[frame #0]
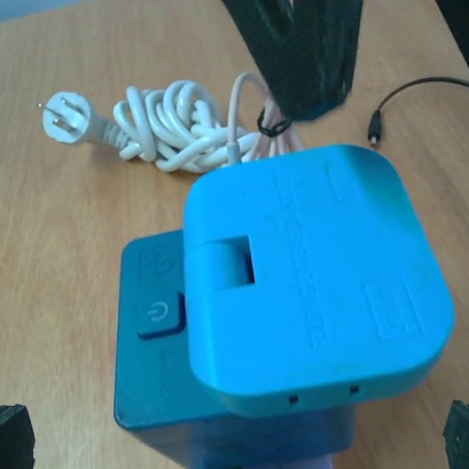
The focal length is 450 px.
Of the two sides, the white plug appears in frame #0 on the left.
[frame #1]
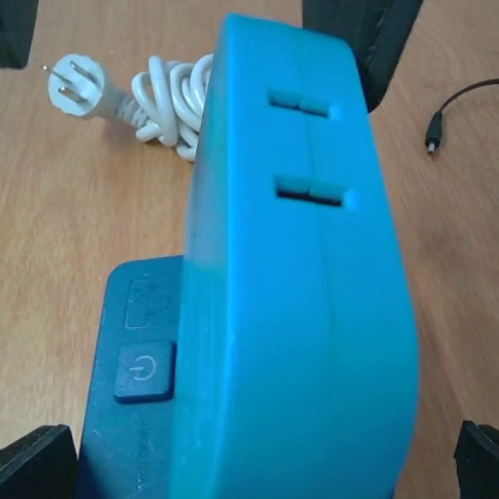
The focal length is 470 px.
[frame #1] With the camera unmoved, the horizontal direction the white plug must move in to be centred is right.
